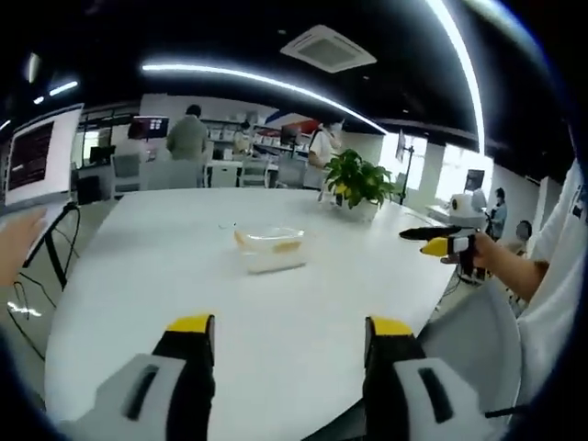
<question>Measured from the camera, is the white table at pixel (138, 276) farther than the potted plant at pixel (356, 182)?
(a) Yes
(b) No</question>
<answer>(b)</answer>
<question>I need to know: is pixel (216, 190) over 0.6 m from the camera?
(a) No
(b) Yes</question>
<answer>(b)</answer>
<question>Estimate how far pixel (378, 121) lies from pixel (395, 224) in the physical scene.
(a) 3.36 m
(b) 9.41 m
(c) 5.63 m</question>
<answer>(c)</answer>
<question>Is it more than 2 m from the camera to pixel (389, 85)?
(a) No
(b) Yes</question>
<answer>(b)</answer>
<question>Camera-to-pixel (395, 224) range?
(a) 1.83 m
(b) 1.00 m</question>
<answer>(b)</answer>
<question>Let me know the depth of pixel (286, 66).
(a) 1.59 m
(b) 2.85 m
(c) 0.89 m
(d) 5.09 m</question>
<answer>(b)</answer>
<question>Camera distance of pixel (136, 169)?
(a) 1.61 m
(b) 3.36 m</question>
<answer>(a)</answer>
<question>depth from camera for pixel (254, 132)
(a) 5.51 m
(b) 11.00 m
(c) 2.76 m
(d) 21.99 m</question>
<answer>(a)</answer>
